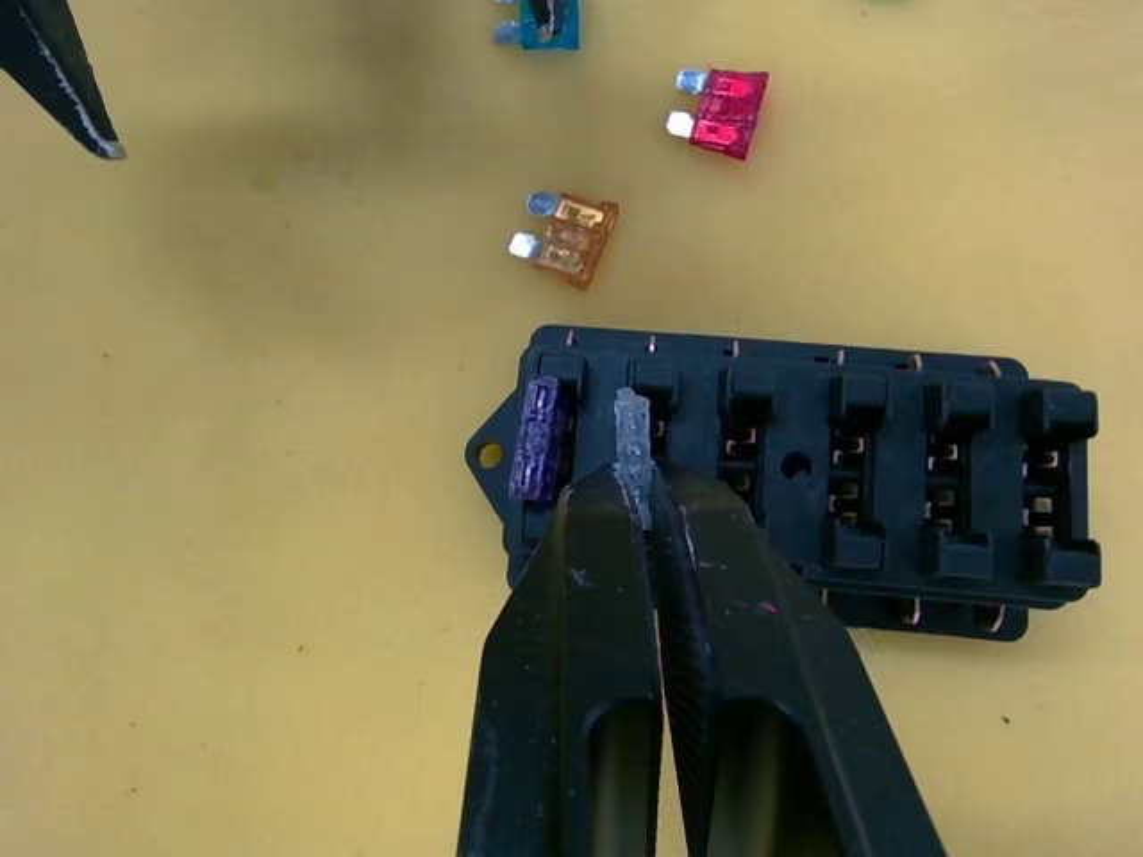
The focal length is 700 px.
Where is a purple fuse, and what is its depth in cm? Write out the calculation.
Location: (536, 443)
Edge pixels: (530, 503), (551, 378)
Size in pixels = √((551 − 530)² + (503 − 378)²) = 127 px
True size ≈ 2.2 cm
Depth = focal length × true size ÷ size in pixels = 700 × 2.2 ÷ 127 = 12.1 cm
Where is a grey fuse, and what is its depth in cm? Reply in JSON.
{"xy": [631, 443], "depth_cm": 10.3}
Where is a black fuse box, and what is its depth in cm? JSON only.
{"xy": [840, 482], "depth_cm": 12.2}
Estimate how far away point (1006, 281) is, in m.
0.134
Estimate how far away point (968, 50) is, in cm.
14.2
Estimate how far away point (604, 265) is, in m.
0.141
